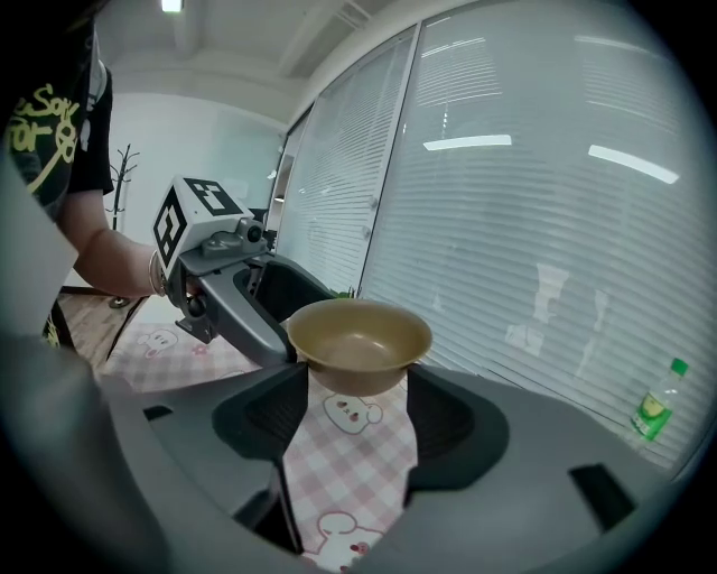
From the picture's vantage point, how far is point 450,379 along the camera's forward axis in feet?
0.208

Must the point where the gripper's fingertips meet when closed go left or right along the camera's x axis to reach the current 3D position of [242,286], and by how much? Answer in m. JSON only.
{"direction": "left", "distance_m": 0.085}

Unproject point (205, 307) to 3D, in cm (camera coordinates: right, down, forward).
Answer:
(-11.5, 1.8, 9.8)

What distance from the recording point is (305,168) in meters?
1.002

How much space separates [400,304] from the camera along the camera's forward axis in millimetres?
463

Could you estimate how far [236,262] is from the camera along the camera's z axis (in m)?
0.135

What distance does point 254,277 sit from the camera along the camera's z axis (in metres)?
0.170

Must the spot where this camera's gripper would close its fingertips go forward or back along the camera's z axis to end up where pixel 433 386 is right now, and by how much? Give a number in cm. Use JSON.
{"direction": "back", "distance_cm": 4.2}

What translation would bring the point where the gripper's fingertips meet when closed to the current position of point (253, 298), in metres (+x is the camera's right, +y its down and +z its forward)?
(-0.072, -0.042, 0.007)

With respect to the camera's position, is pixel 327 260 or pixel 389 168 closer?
pixel 389 168

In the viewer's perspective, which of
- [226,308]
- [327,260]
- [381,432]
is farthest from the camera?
[327,260]

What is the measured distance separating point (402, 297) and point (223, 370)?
1.419 feet

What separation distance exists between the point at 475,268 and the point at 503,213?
0.131 metres

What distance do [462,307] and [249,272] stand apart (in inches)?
15.31

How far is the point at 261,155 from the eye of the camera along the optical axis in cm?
160.2

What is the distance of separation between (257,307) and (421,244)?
0.404 m

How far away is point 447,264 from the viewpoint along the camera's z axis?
36.7cm

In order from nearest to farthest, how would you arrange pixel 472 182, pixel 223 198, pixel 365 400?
pixel 223 198 < pixel 365 400 < pixel 472 182

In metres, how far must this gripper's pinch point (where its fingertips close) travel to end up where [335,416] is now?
0.167

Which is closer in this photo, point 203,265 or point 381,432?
point 203,265

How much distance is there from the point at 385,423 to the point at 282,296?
0.231 meters

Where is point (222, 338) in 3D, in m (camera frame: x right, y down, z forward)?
(-0.285, 0.113, 0.282)

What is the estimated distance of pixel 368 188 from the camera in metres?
0.554

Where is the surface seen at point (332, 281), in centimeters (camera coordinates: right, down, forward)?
(-11.8, -0.6, 69.8)

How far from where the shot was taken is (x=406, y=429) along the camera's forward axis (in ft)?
0.642

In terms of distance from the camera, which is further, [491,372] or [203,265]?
[491,372]

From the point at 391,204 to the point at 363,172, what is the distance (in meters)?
0.221
